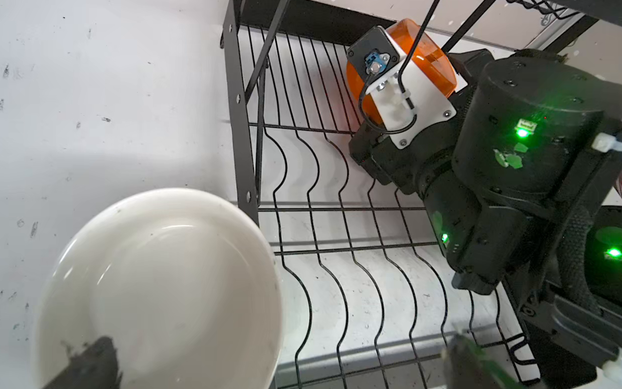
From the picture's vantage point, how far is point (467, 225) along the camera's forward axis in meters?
0.228

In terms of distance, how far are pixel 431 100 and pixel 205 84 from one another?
9.45 inches

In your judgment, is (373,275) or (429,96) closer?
(429,96)

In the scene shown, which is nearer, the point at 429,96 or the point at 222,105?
the point at 429,96

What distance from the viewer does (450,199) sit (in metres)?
0.243

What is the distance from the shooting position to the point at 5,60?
284mm

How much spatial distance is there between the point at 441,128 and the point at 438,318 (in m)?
0.179

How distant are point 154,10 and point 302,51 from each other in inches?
7.60

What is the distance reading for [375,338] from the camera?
31.4cm

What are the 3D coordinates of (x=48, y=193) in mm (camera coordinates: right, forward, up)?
(-212, 256, 1)

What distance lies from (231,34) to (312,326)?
0.282 m

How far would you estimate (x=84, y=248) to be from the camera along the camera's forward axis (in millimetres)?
159

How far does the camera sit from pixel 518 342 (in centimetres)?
37.8

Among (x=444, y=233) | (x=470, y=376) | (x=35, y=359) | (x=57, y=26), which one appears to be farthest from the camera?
(x=57, y=26)

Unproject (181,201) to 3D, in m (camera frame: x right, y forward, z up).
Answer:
(-0.069, 0.176, -0.003)

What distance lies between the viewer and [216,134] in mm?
344

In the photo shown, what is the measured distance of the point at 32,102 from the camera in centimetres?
27.9

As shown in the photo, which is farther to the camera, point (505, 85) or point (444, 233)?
point (444, 233)

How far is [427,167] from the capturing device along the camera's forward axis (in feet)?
0.883

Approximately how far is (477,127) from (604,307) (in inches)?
4.22

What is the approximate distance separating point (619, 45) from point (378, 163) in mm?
677

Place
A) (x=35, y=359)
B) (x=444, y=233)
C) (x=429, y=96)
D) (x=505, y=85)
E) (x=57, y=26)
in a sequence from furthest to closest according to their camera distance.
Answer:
(x=57, y=26) → (x=429, y=96) → (x=444, y=233) → (x=505, y=85) → (x=35, y=359)

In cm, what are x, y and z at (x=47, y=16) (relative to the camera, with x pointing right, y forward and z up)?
(-28.2, 32.2, 17.8)
